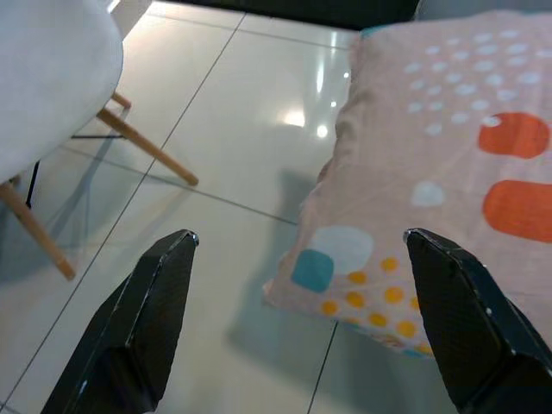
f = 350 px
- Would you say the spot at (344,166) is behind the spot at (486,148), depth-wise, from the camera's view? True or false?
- True
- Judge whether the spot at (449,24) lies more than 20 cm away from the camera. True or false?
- True
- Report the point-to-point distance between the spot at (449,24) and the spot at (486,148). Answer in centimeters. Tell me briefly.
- roughly 19.1 cm
